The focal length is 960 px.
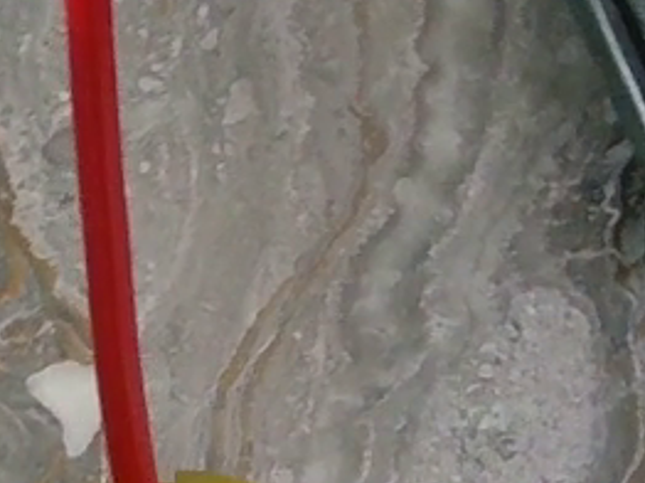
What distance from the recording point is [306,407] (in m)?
0.23

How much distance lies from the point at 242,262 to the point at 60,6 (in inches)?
2.80

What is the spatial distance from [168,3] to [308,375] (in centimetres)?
9.3

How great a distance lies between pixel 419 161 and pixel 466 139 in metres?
0.01

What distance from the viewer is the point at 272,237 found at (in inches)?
8.86

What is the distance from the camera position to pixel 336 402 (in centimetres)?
23.8

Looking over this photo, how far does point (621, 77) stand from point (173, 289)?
108mm

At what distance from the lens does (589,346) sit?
10.34 inches

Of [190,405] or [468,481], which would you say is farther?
[468,481]

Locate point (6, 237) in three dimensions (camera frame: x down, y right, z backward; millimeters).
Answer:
(-1, -68, -201)

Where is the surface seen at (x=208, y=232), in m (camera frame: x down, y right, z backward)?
(-0.002, -0.026, -0.219)

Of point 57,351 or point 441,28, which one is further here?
point 441,28

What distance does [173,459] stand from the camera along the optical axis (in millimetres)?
224

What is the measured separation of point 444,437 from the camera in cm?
25.0

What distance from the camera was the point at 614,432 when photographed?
269 mm

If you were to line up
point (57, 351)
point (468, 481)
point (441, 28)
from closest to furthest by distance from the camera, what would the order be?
point (57, 351), point (441, 28), point (468, 481)

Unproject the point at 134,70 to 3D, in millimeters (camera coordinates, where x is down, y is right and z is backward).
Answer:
(-38, -41, -207)

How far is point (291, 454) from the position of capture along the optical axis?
23.5cm

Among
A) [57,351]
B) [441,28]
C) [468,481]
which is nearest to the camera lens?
[57,351]

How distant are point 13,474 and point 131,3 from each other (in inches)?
4.23

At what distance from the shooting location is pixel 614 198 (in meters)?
0.26

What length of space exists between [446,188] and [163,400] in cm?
8.5
